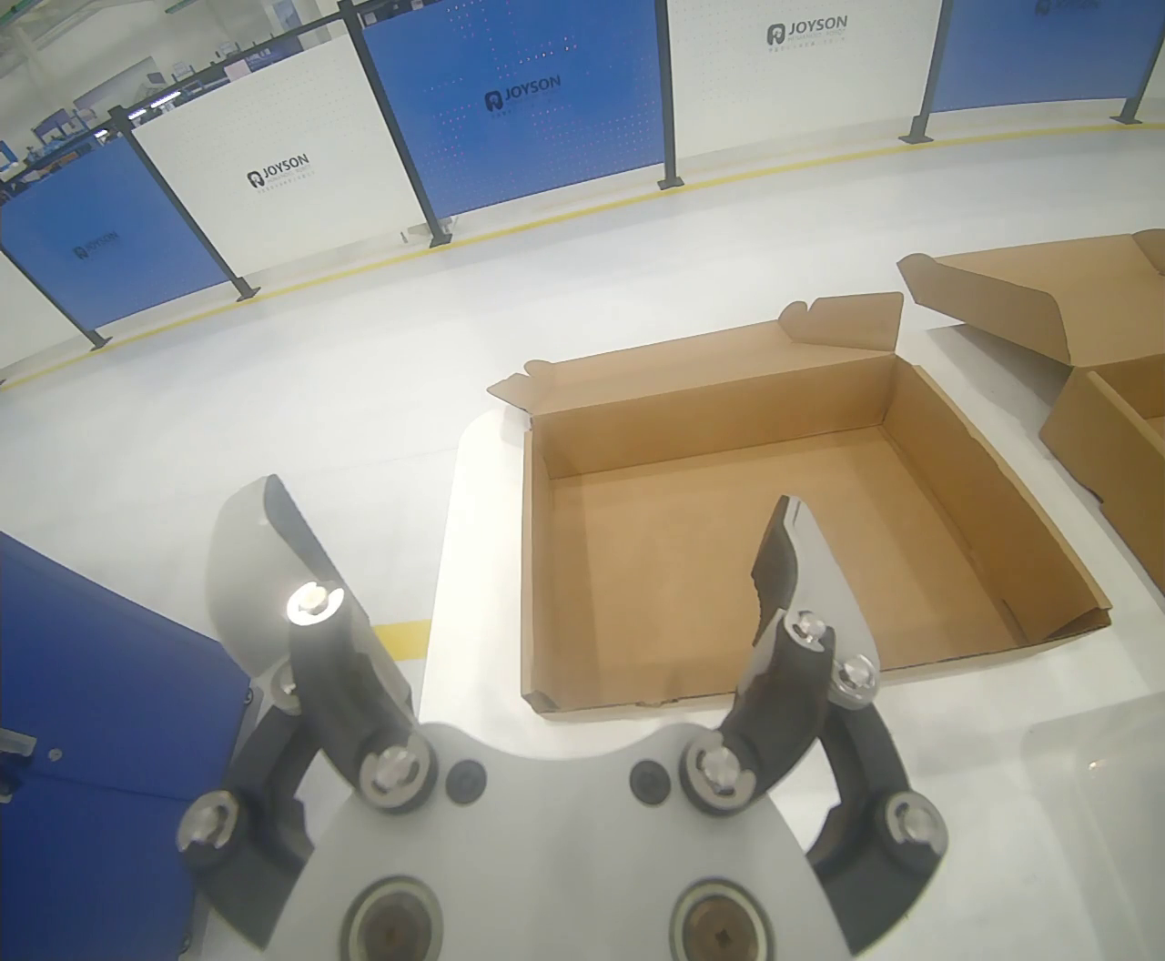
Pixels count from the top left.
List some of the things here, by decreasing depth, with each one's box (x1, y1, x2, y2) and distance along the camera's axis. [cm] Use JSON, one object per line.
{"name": "white barrier panel", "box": [137, 36, 423, 275], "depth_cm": 246.6}
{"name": "blue barrier panel", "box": [365, 0, 664, 217], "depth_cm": 227.8}
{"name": "white barrier panel", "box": [669, 0, 940, 157], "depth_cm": 219.0}
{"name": "open cardboard box", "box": [490, 293, 1108, 712], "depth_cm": 40.1}

